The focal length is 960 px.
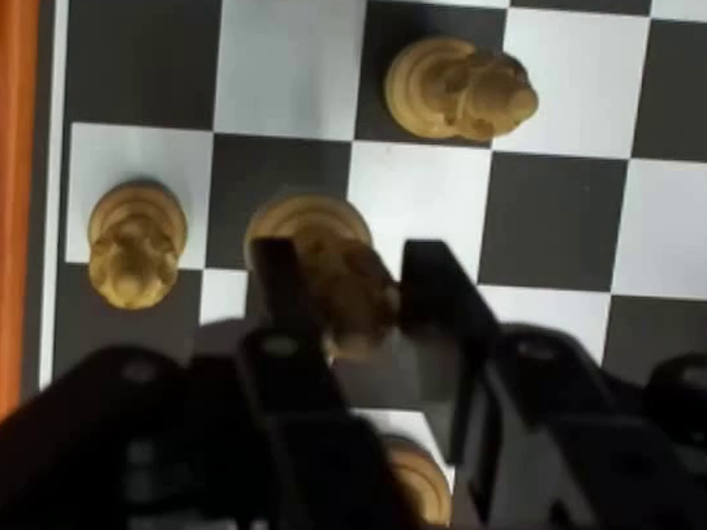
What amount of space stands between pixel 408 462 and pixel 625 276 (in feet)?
0.275

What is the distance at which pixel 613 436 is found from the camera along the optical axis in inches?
4.25

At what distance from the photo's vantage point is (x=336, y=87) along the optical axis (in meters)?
0.270

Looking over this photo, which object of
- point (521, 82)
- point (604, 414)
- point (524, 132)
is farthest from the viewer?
point (524, 132)

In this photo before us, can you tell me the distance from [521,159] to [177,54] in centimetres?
10.3

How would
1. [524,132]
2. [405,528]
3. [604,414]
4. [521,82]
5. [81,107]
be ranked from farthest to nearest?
[524,132] > [81,107] > [521,82] > [604,414] > [405,528]

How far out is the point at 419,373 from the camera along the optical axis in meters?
0.164

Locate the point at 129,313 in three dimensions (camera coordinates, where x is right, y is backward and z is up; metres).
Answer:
(-0.066, -0.275, -0.014)

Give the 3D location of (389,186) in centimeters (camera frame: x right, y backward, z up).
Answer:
(1.0, -28.0, 2.3)

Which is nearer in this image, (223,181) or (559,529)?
(559,529)

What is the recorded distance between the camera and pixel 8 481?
95mm

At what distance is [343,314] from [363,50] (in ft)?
0.402

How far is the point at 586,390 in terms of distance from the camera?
12.5cm

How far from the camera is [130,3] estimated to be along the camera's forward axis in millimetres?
254

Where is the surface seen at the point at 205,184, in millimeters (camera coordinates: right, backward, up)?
(-42, -270, 23)

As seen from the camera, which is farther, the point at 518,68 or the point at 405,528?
the point at 518,68

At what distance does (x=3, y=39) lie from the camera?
0.827 feet

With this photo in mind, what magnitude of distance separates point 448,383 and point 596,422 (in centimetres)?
4.0

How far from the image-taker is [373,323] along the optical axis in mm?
168

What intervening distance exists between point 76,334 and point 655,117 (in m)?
0.178

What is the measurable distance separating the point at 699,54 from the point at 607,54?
0.085 feet

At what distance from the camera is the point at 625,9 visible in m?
0.280

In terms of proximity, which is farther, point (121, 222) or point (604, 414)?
point (121, 222)
